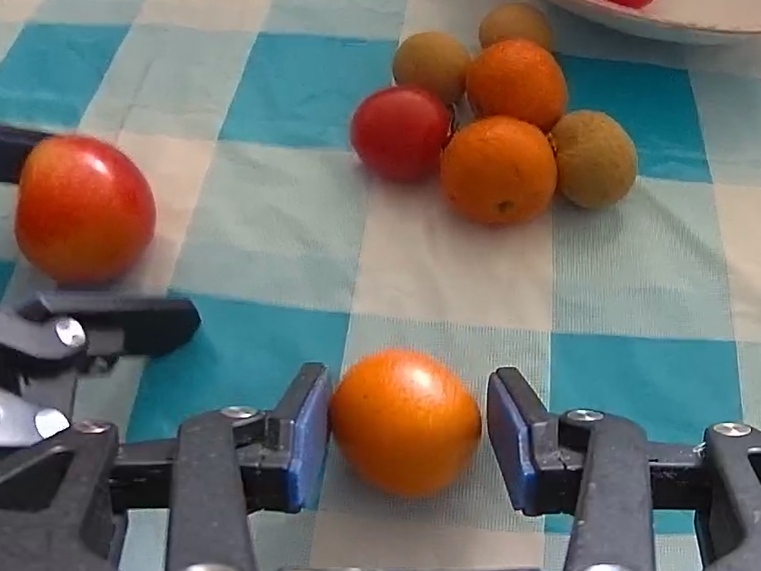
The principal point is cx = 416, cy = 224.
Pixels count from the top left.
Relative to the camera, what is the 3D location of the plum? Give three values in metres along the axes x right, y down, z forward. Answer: (-0.085, -0.005, 0.164)
